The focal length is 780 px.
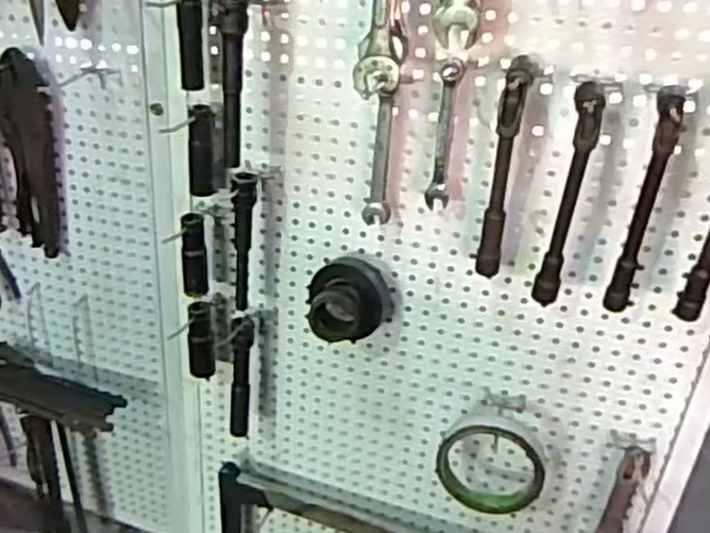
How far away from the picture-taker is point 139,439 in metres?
0.903

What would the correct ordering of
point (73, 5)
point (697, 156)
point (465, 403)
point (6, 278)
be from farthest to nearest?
1. point (6, 278)
2. point (465, 403)
3. point (73, 5)
4. point (697, 156)

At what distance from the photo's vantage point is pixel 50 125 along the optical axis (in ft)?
2.396

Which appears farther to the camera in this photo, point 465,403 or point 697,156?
point 465,403

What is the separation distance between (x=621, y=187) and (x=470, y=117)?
0.409 ft

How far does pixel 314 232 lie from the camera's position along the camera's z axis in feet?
2.314

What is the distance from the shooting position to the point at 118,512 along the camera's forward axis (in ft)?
3.210

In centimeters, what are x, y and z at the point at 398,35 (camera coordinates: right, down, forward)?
(2.8, -15.9, 54.9)

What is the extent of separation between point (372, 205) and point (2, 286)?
469mm

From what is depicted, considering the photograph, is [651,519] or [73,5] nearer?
[73,5]

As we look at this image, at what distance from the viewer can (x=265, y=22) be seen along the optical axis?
0.630 metres

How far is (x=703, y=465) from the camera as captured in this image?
0.719 meters

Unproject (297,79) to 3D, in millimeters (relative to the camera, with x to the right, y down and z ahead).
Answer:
(-49, -154, 646)

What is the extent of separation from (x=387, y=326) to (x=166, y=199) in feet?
0.807

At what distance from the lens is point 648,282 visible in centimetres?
63.8

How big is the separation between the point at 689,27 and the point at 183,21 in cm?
36.2

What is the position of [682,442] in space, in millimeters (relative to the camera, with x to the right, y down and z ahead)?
(279, 151, 697)

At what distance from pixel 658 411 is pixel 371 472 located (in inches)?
11.04

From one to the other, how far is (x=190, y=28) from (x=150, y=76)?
0.095 metres

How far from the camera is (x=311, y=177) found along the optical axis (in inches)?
26.91

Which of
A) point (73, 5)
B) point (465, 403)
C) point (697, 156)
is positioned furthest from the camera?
point (465, 403)

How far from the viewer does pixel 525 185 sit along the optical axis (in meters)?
0.632

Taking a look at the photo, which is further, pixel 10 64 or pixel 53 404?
pixel 53 404
